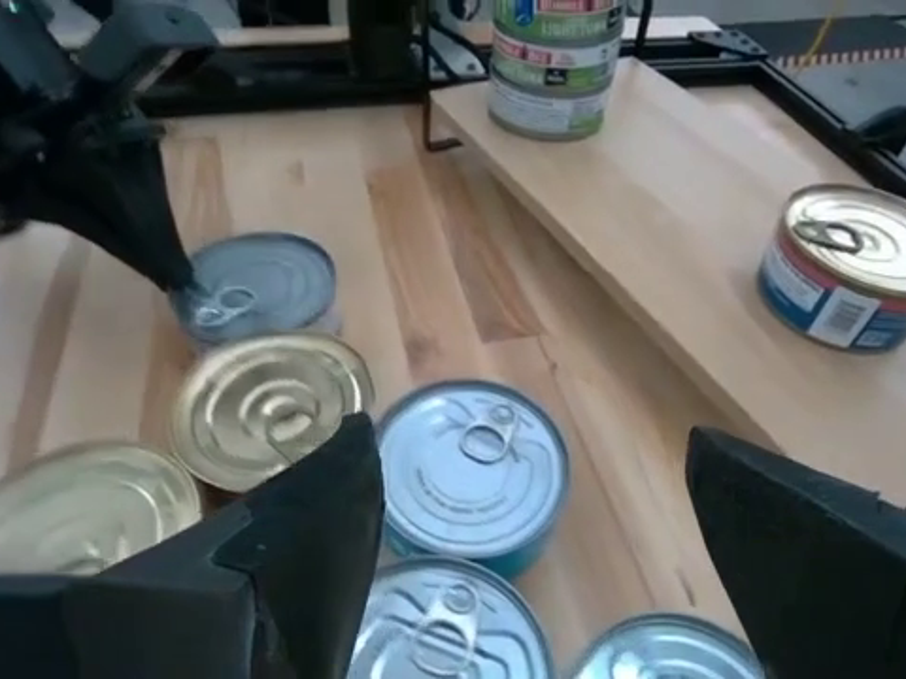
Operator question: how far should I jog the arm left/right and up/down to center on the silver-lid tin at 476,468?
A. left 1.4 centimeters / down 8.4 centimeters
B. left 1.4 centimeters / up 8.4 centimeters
A. left 1.4 centimeters / down 8.4 centimeters

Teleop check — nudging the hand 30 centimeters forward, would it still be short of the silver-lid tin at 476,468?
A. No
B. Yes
A. No

